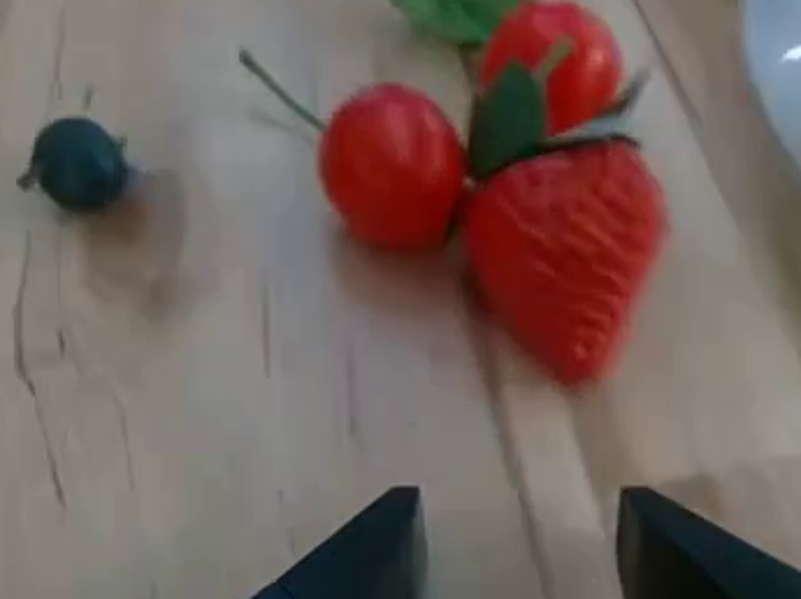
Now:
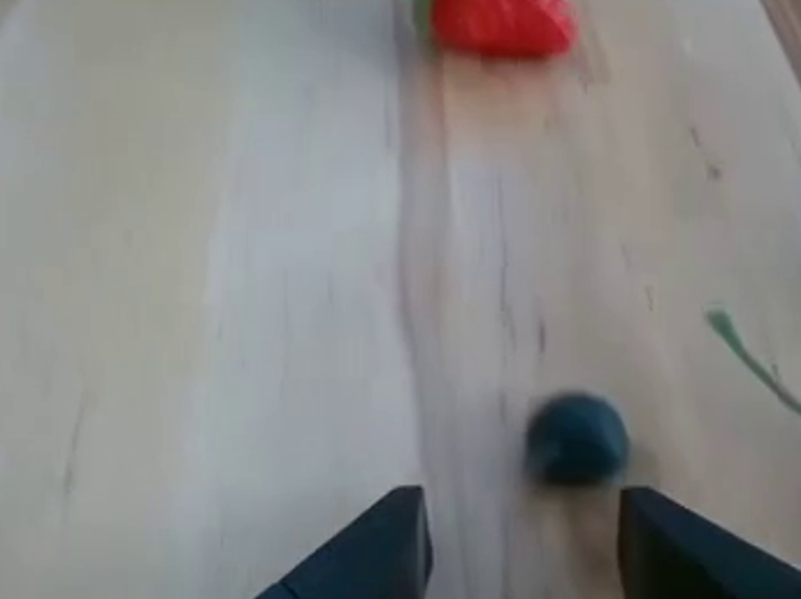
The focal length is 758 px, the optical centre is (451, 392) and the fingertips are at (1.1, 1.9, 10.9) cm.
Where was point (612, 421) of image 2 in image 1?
[100, 139]
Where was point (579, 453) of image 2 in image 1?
[77, 175]
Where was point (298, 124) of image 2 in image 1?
out of view
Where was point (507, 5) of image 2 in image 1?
out of view
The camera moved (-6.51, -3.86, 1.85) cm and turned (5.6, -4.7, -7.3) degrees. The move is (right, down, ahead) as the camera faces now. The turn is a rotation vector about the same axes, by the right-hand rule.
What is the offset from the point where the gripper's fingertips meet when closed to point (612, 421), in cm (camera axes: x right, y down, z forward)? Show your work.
Same point in image 1: (100, 139)
Lens distortion: small
Without the rotation = (100, 139) rotated by (-5.6, 4.7, 7.3) degrees = (209, 190)
Disparity in x = 209 - 612 = -403 px
Pixels from centre = 209 - 451 = -242 px
Depth = (focal length * move right - pixels from centre * move ahead) / disparity = (758 * (-6.51) - (-242) * 1.85) / (-403) = (-4934.58 - (-447.7)) / (-403) = -4486.88 / (-403) = 11.1 cm
Right of the camera = (x - centre x) * depth / focal length = (612 - 451) * 11.1 / 758 = 2.4 cm
Down from the camera = (y - centre y) * depth / focal length = (421 - 392) * 11.1 / 758 = 0.4 cm
Offset = (right, down, depth) - fingertips = (2.4, 0.4, 11.1) - (1.1, 1.9, 10.9) = (1.3, -1.5, 0.2) cm
Between the fingers? maybe
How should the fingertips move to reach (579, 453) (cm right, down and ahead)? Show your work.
Same point in image 1: (77, 175)
Lens distortion: small
Without the rotation = (77, 175) rotated by (-5.6, 4.7, 7.3) degrees = (183, 220)
Disparity in x = 183 - 579 = -396 px
Pixels from centre = 183 - 451 = -268 px
Depth = (focal length * move right - pixels from centre * move ahead) / disparity = (758 * (-6.51) - (-268) * 1.85) / (-396) = (-4934.58 - (-495.8)) / (-396) = -4438.78 / (-396) = 11.2 cm
Right of the camera = (x - centre x) * depth / focal length = (579 - 451) * 11.2 / 758 = 1.9 cm
Down from the camera = (y - centre y) * depth / focal length = (453 - 392) * 11.2 / 758 = 0.9 cm
Offset = (right, down, depth) - fingertips = (1.9, 0.9, 11.2) - (1.1, 1.9, 10.9) = (0.8, -1.0, 0.3) cm
Between the fingers? maybe
